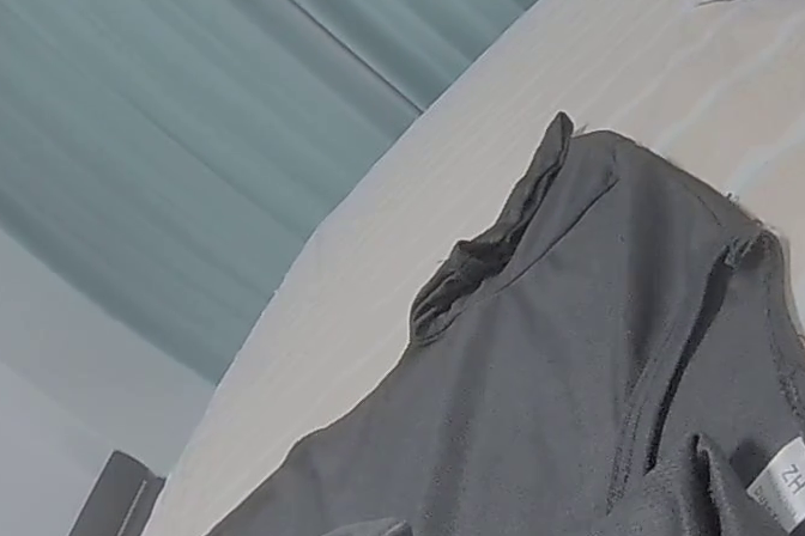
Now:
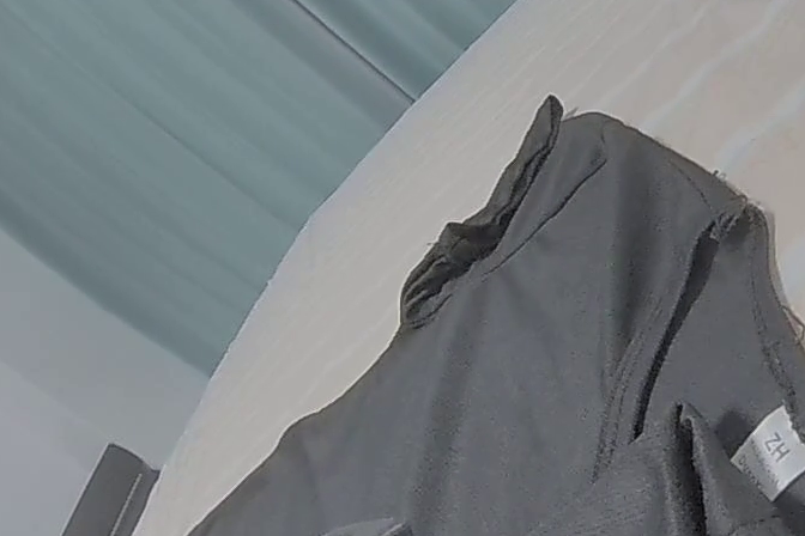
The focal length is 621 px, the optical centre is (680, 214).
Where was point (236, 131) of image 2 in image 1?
[244, 140]
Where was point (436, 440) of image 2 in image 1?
[447, 461]
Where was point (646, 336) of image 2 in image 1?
[660, 362]
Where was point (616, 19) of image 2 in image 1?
[626, 35]
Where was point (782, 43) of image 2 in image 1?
[795, 64]
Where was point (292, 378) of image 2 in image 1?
[300, 391]
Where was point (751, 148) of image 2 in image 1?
[765, 171]
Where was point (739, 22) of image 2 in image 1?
[751, 40]
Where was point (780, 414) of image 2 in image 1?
[797, 445]
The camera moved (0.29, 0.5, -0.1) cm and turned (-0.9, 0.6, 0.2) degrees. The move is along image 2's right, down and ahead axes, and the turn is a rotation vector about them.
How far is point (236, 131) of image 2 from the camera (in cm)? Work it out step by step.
Match in image 1: (244, 140)
Lens distortion: too large to triangulate
Depth ≈ 168.8 cm
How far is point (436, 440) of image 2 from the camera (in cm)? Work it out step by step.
Match in image 1: (447, 461)
Lens distortion: too large to triangulate
Depth ≈ 24.9 cm
